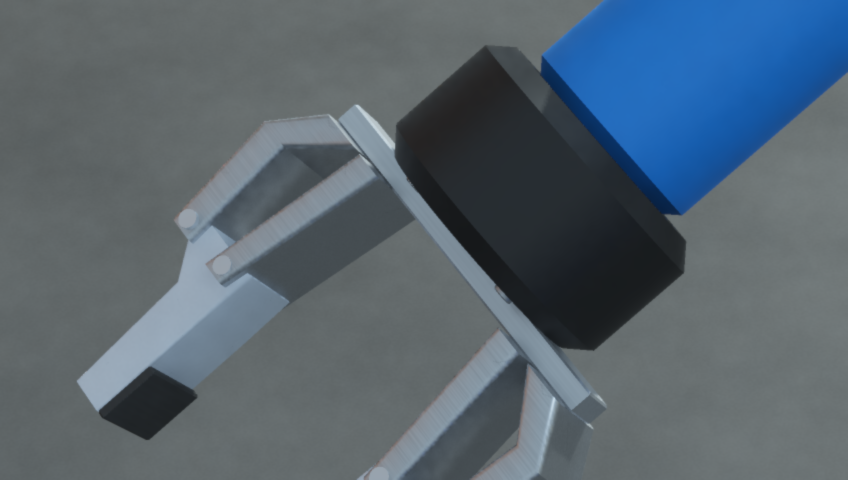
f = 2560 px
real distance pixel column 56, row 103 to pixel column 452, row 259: 14.3 inches.
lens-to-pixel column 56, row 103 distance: 35.1 inches.
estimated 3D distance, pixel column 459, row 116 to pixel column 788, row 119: 2.8 inches.
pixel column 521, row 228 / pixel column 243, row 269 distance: 2.8 inches.
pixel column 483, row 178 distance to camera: 20.9 inches.
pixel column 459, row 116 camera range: 21.2 inches.
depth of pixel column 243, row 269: 22.4 inches.
